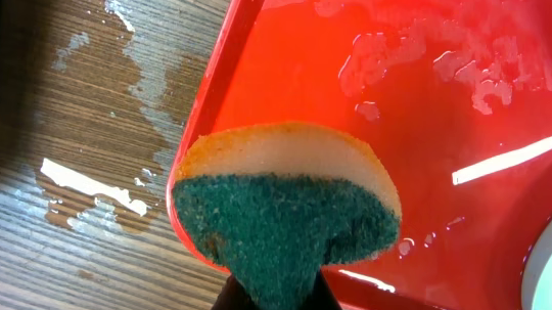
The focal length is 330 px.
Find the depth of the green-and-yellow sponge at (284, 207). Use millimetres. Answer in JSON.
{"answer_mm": 68}
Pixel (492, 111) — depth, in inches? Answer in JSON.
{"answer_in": 7.4}
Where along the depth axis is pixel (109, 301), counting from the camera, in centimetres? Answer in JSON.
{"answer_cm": 22.2}
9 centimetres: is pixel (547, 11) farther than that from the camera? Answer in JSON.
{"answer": true}
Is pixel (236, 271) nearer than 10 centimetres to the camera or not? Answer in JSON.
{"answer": true}
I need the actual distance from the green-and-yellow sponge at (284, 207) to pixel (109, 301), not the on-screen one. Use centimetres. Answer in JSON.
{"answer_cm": 20.8}
